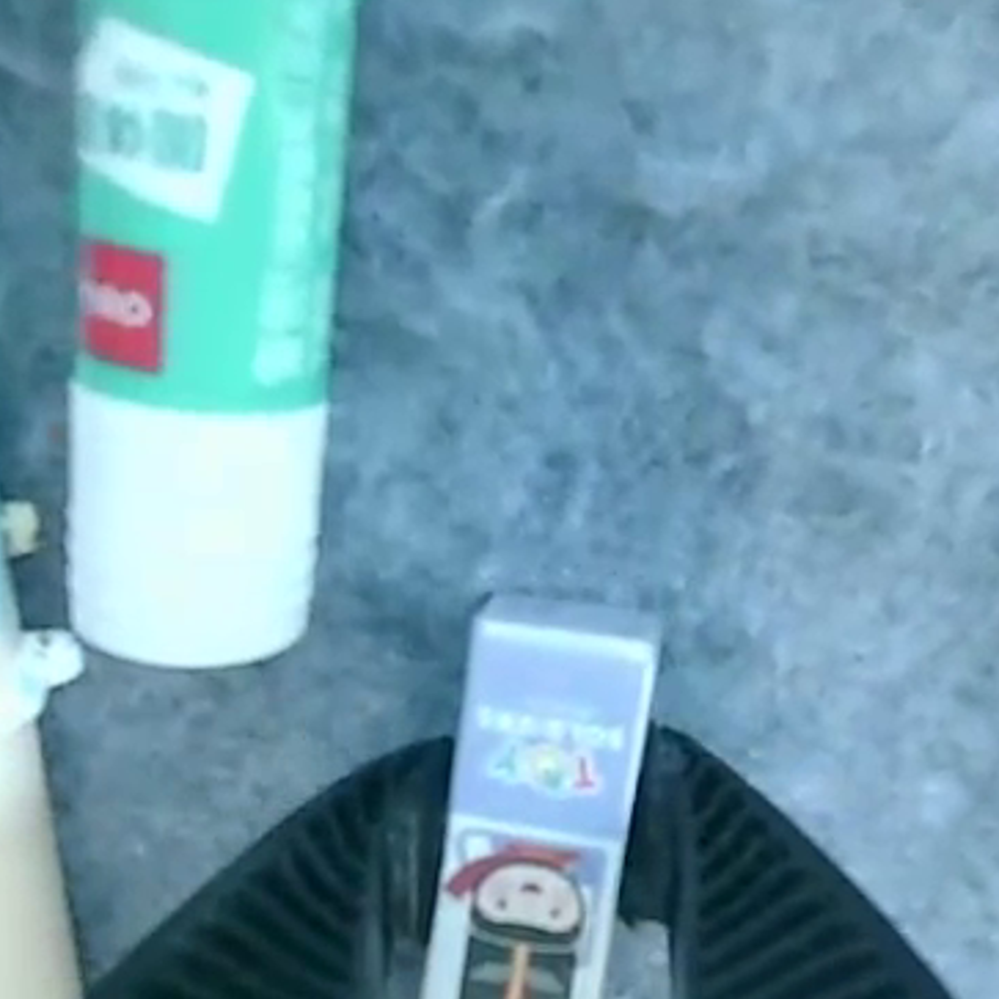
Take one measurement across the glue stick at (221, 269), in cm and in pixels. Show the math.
True span ≈ 1.8 cm
Edges: (78, 264), (333, 274)
Span in the image = √((333 − 78)² + (274 − 264)²) = 255 px
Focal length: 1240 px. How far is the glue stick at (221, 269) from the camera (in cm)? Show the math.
Depth = focal length × true span ÷ span in the image = 1240 × 1.8 ÷ 255 = 8.8 cm
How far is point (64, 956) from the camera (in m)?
0.127
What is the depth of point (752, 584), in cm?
11.6
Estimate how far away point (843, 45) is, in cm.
10.0
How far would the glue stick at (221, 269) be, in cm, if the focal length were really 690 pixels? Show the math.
Depth = focal length × true span ÷ span in the image = 690 × 1.8 ÷ 255 = 4.9 cm
